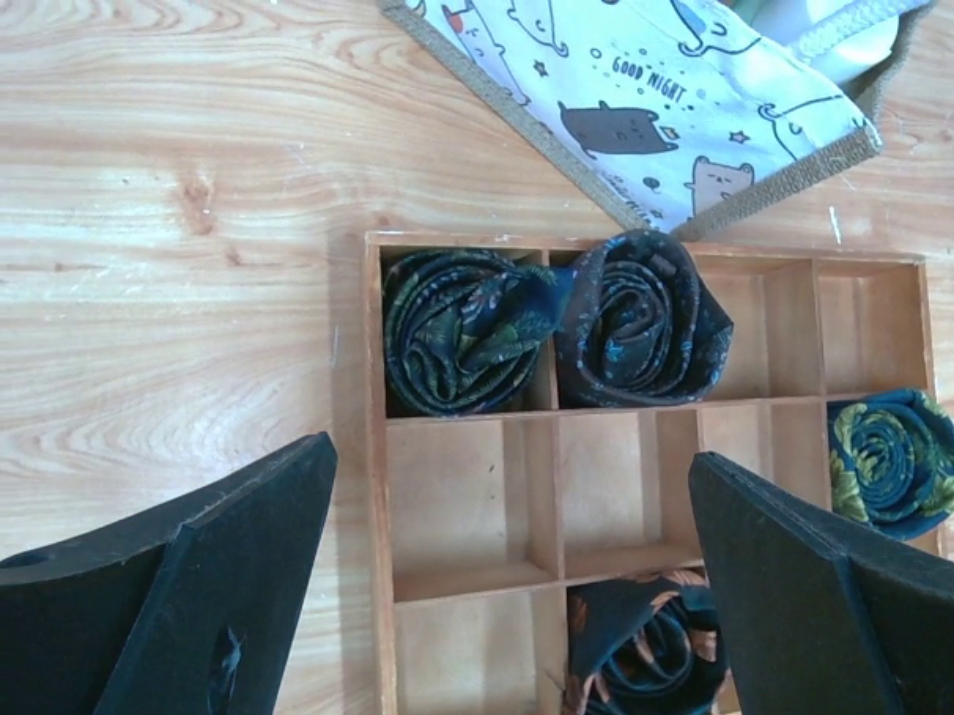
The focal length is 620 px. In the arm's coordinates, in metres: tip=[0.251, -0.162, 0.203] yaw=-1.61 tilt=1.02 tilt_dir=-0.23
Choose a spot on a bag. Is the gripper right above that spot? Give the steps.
Bag: at (687, 122)
Spot straight below the gripper: (408, 456)
Offset right in the picture ≈ 0.101 m
Offset up in the picture ≈ 0.150 m
Picture right, in the arm's axes = (cos(yaw), sin(yaw)) = (cos(-1.61), sin(-1.61)) = (-0.039, -0.999)
Picture up, in the arm's axes = (-sin(yaw), cos(yaw)) = (0.999, -0.039)
Move = offset right * picture right + offset up * picture up = 0.101 * (-0.039, -0.999) + 0.150 * (0.999, -0.039) = (0.146, -0.107) m
Target = tip + move = (0.251, -0.162) + (0.146, -0.107) = (0.397, -0.269) m
Length of the move = sqrt(0.146^2 + (-0.107)^2) = 0.181 m
Lined up (within 0.02 m)? 0.181 >= 0.02, so no
